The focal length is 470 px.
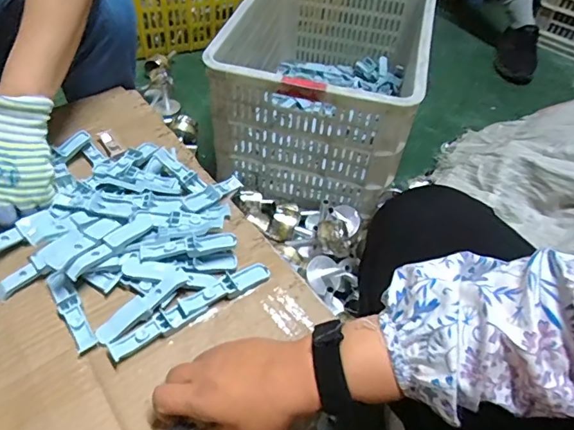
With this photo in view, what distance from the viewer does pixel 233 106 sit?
79.8 centimetres

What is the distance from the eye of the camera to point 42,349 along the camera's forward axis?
1.417 ft

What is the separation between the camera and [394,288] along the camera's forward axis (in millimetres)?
360

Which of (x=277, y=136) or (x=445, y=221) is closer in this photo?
(x=445, y=221)

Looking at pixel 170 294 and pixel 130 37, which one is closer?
pixel 170 294

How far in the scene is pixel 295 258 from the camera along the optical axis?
2.586ft

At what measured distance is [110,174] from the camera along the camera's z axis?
54.8 cm

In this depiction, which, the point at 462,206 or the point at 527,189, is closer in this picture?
the point at 462,206

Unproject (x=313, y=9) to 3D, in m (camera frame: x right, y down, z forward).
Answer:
(0.066, -0.518, 1.162)

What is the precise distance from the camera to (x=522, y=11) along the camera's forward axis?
1329 millimetres

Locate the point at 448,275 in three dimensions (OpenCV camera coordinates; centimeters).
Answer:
(11.3, 4.2, 33.6)

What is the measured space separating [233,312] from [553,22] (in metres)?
1.405

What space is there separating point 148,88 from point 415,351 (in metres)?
1.001

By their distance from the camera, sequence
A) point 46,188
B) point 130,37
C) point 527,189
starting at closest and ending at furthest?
point 46,188, point 130,37, point 527,189

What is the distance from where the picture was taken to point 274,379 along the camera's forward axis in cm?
35.1

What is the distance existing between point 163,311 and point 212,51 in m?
0.482

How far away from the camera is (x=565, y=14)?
1360mm

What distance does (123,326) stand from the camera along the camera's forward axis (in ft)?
1.449

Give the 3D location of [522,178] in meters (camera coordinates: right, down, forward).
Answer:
(0.347, -0.055, 0.710)

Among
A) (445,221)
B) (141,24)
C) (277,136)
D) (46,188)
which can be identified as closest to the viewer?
(445,221)

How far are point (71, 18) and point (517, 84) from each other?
118.8 cm

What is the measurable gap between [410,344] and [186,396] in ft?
0.574

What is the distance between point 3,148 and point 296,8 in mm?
885
